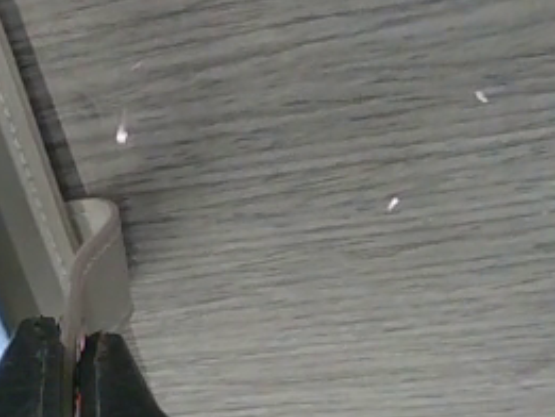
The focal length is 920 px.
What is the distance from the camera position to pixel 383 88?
16.0cm

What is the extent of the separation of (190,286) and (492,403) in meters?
0.062

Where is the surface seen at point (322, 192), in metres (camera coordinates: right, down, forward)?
(0.007, -0.003, 0.169)

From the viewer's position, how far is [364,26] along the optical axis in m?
0.155

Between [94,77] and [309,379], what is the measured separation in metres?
0.074

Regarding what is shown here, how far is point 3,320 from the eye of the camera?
17.9 centimetres

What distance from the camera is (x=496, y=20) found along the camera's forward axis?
0.154m

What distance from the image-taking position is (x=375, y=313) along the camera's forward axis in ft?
0.590

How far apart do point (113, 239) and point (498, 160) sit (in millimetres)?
67

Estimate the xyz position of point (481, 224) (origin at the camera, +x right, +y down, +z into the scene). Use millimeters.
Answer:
(34, 3, 170)

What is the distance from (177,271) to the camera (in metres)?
0.178

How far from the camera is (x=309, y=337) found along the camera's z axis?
0.601ft

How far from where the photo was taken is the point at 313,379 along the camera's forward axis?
0.188m

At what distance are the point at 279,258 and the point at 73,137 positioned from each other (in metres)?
0.045

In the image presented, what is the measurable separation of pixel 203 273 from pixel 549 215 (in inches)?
2.42

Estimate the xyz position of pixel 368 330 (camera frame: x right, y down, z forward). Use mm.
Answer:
(17, 24, 182)

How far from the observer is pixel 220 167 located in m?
0.168

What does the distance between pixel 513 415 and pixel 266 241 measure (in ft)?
0.196
